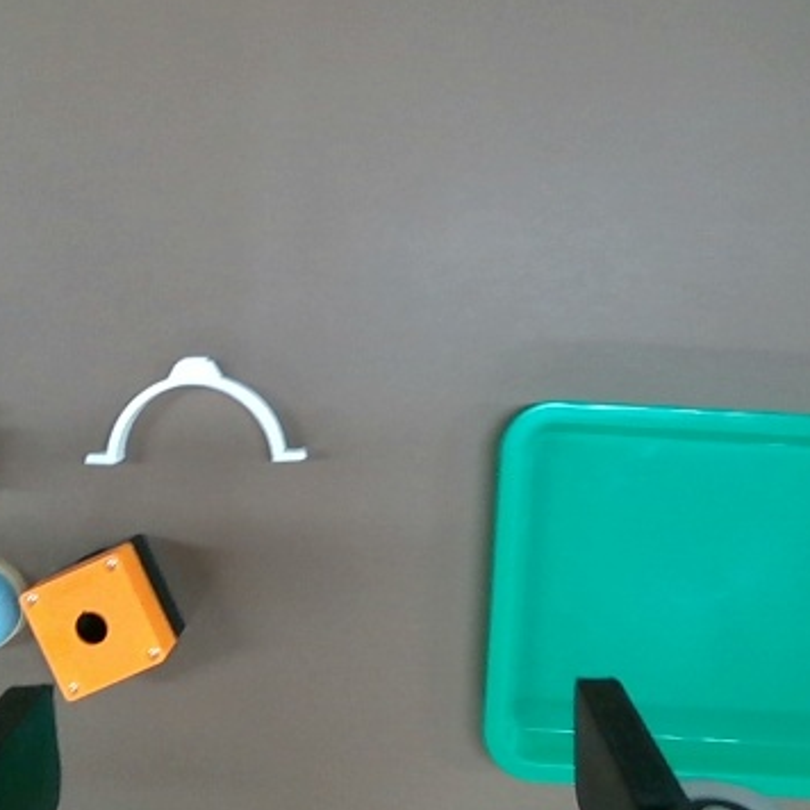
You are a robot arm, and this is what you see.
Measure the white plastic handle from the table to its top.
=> About 0.7 in.
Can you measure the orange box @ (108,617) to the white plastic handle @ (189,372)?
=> About 6.7 in.
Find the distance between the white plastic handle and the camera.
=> About 24.0 in.
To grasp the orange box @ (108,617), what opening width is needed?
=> About 3.4 in.
